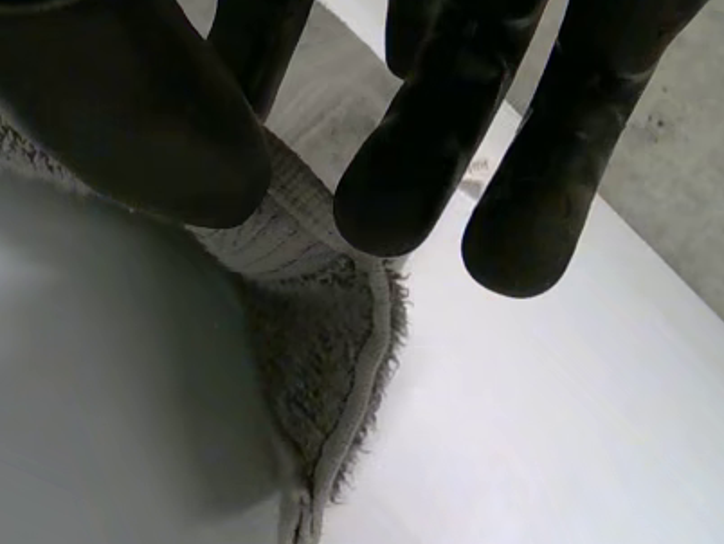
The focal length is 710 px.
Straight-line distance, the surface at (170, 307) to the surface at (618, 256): 45 centimeters.
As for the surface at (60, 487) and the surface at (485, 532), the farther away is the surface at (485, 532).
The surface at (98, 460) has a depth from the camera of 14 centimeters.
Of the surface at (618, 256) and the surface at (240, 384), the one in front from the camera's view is the surface at (240, 384).
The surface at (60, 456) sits 13 centimeters from the camera.
